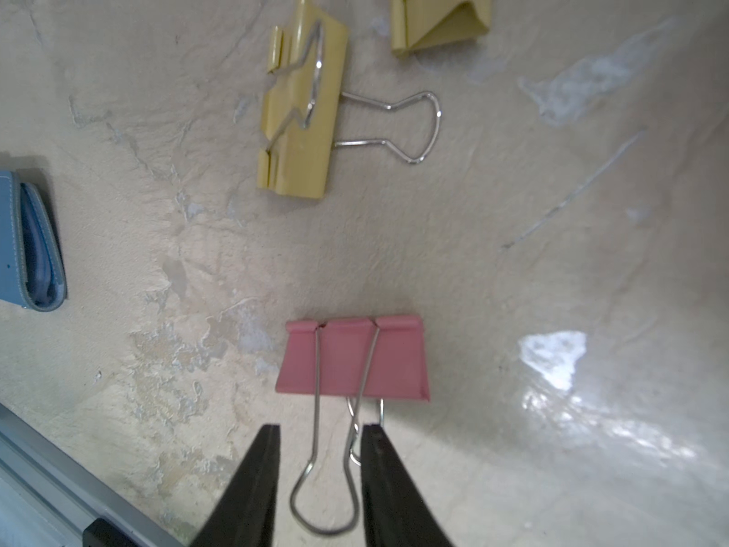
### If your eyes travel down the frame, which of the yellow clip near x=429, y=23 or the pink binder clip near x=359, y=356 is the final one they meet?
The pink binder clip

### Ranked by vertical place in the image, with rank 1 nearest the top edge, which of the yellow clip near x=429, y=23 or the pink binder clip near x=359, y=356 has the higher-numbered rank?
The pink binder clip

